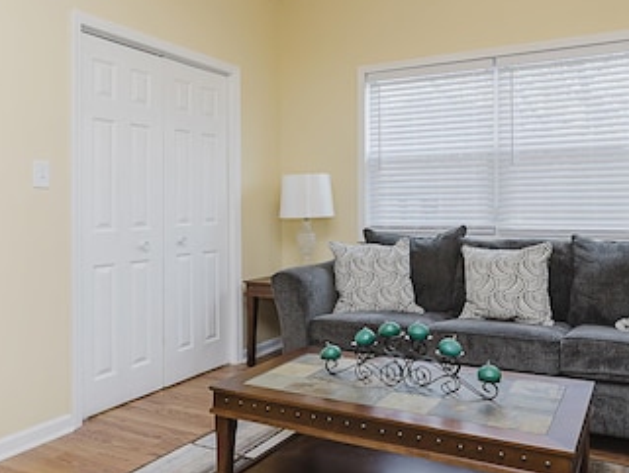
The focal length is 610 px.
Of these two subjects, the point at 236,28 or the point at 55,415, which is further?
the point at 236,28

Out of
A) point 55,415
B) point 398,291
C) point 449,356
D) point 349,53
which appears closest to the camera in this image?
point 449,356

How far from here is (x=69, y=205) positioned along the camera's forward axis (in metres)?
2.98

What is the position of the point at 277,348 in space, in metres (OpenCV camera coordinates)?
(-0.26, 0.79, 4.48)

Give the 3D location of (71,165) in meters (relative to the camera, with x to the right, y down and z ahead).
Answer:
(-1.17, -0.35, 2.98)

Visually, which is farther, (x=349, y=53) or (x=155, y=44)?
(x=349, y=53)

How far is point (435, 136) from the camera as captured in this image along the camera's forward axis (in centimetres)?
403

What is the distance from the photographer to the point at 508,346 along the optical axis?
9.40 feet

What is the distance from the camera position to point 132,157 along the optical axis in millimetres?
3376

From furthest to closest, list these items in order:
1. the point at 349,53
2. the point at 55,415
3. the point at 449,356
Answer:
the point at 349,53 → the point at 55,415 → the point at 449,356

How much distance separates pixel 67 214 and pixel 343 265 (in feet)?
5.03

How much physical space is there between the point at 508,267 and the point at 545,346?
0.56 meters

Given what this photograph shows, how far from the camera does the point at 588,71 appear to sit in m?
3.53

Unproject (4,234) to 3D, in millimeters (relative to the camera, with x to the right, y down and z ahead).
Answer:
(-1336, -16, 2704)

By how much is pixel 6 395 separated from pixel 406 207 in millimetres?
2567

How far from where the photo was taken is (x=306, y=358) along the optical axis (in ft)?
8.25

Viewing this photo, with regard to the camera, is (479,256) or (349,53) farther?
(349,53)

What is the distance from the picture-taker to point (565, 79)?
3595 millimetres

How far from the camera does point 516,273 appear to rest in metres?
3.20

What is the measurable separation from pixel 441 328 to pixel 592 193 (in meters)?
1.35

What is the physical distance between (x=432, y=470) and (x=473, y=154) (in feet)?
7.40

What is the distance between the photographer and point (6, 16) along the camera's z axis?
2.66 meters

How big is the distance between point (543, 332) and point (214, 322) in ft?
6.96
